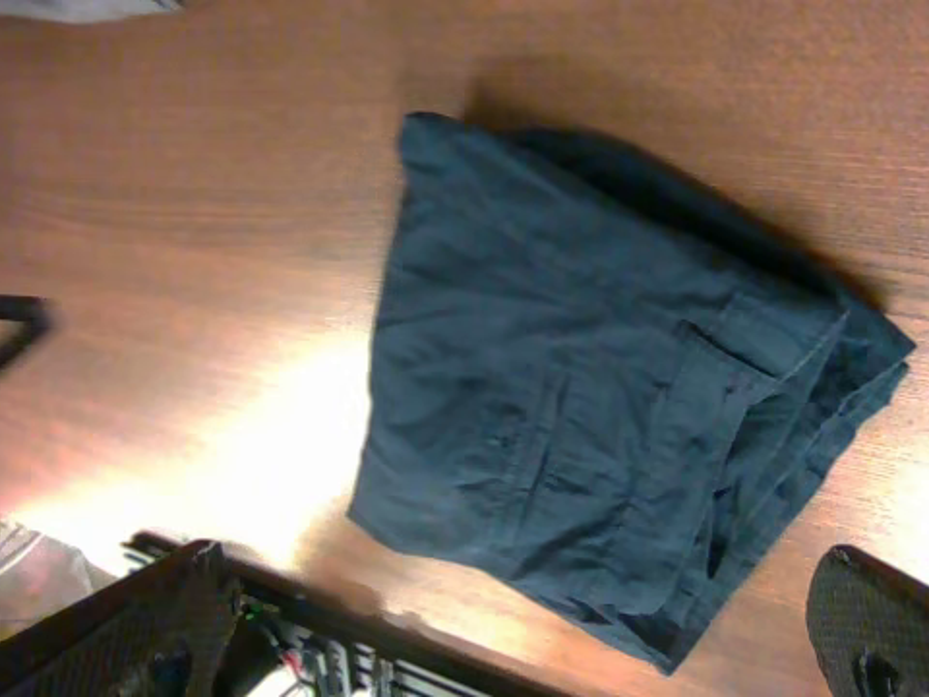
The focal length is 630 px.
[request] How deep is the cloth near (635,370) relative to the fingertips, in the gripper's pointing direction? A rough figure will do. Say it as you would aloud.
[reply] two hundred sixteen millimetres
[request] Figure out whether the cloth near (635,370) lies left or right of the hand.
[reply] right
